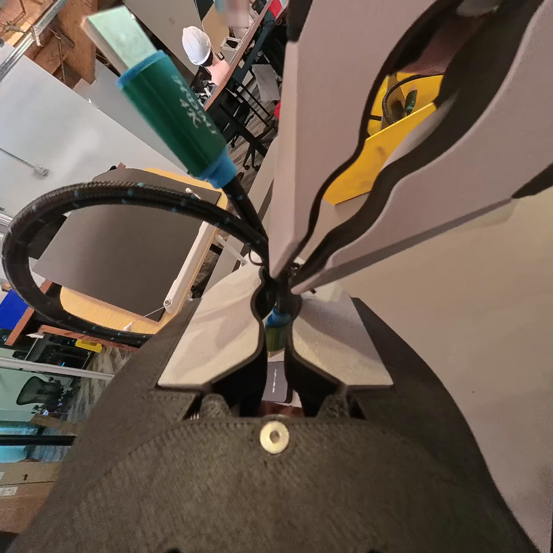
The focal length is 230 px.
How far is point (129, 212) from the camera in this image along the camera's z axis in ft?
1.610

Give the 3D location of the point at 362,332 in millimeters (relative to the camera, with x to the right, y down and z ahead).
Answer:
(29, 19, 78)

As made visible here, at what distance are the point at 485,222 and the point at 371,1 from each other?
0.319m

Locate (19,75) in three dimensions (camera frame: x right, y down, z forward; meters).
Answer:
(-3.595, -2.820, 3.248)

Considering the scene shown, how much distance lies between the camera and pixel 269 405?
36.2 centimetres

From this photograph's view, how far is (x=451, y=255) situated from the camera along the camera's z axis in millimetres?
280

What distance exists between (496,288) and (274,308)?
0.256m

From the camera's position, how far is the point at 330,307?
89mm

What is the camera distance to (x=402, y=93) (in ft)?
1.453

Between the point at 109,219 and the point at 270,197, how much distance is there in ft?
1.373

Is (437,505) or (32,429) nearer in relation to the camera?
(437,505)

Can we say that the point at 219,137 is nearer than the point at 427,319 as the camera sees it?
Yes

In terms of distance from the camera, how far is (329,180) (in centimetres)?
6.1

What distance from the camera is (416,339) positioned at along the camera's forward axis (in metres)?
0.269

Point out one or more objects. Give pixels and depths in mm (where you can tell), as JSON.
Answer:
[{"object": "yellow bin", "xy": [374, 155], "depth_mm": 343}, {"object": "black braided HDMI cable", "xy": [98, 194]}]

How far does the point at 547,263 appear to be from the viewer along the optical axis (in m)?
0.217

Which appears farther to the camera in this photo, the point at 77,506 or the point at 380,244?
the point at 380,244

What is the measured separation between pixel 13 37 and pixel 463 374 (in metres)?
5.338
